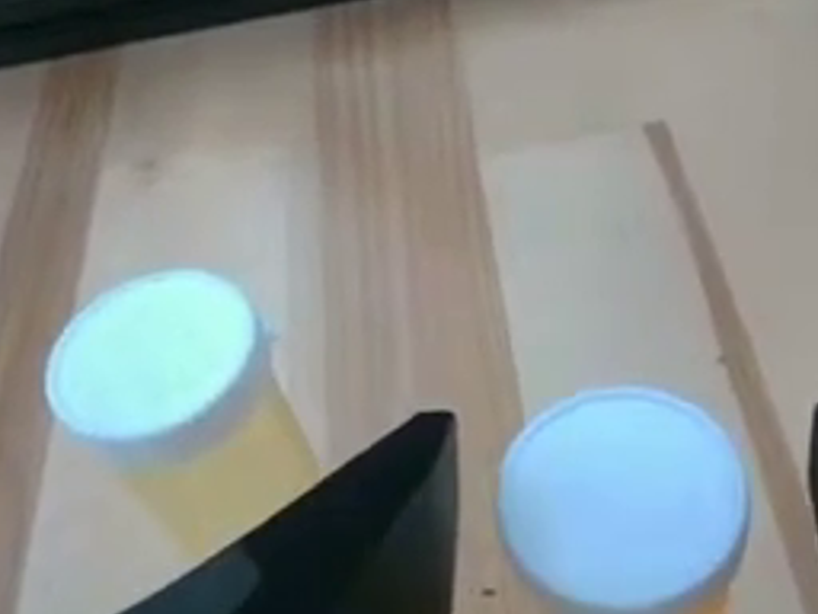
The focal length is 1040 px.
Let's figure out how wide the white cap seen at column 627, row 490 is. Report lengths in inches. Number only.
1.0
